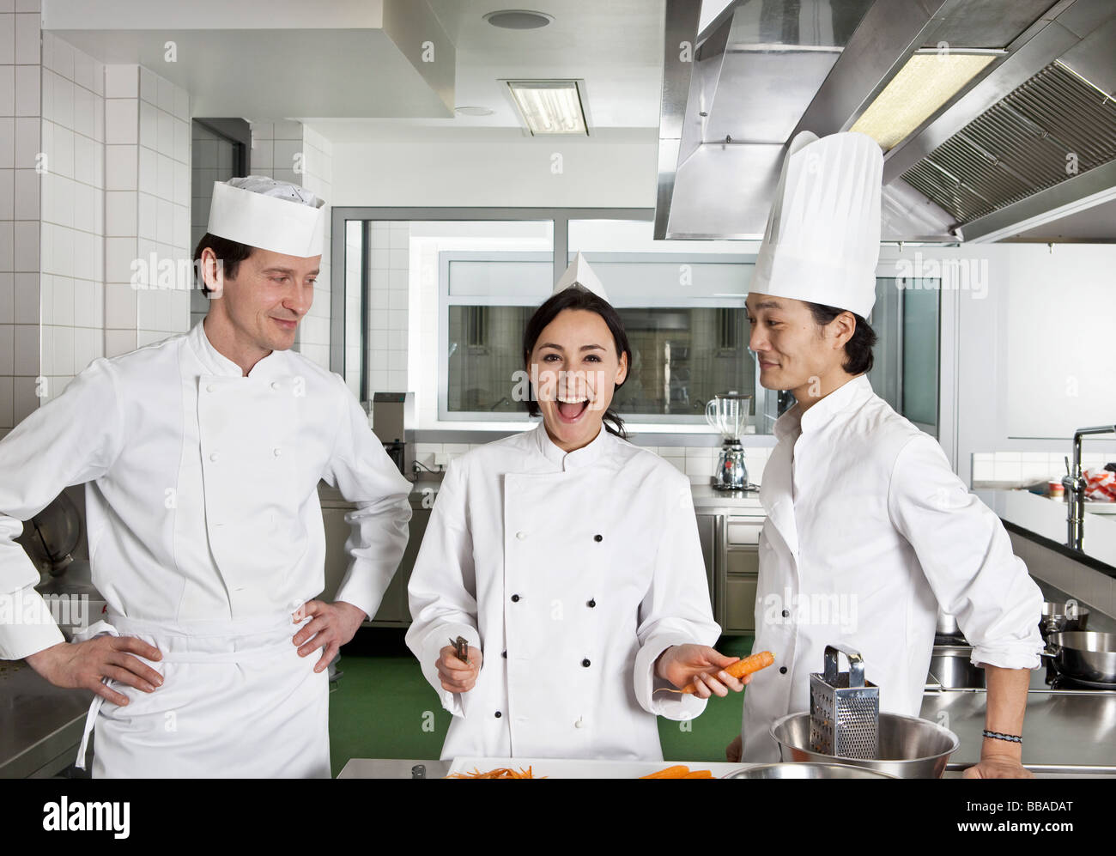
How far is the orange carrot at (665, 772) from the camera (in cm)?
114.5
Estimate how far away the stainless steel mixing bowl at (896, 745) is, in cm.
113.6
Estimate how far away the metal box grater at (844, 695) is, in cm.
113.5
